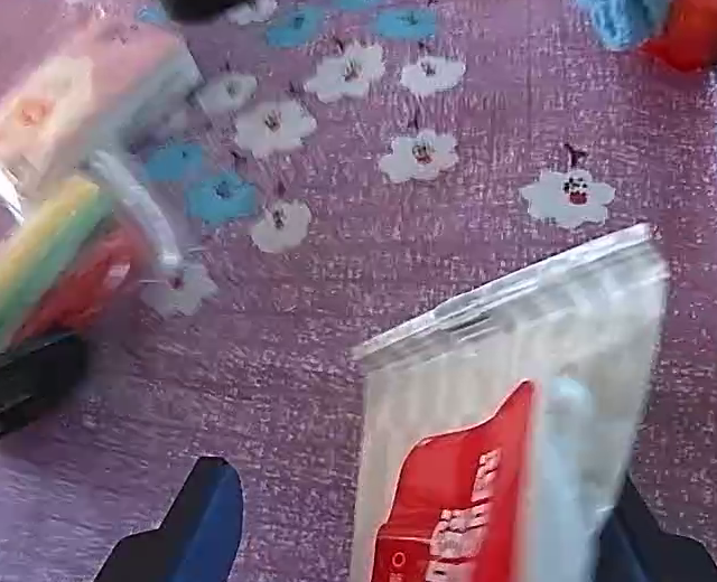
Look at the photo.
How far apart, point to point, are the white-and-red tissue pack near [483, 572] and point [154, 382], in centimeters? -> 11.0 centimeters
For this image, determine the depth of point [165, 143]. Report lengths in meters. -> 0.217 meters
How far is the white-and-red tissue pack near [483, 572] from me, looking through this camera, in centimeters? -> 8.8 centimeters
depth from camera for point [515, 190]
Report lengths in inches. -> 6.6 inches
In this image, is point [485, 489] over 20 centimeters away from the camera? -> no
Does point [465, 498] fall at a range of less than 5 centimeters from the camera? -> no
